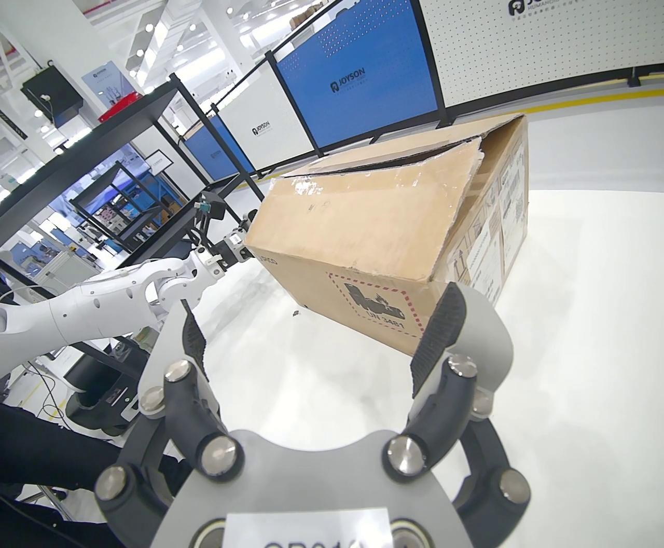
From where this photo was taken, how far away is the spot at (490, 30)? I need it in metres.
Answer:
1.44
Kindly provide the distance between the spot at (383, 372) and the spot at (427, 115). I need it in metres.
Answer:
2.45
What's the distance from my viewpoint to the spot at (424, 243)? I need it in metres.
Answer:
0.19
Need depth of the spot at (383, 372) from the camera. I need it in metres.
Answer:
0.32
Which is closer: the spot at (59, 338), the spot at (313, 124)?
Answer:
spot at (59, 338)
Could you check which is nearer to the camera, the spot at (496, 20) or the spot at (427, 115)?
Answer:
spot at (496, 20)
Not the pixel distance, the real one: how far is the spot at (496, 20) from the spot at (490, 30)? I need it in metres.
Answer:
0.06
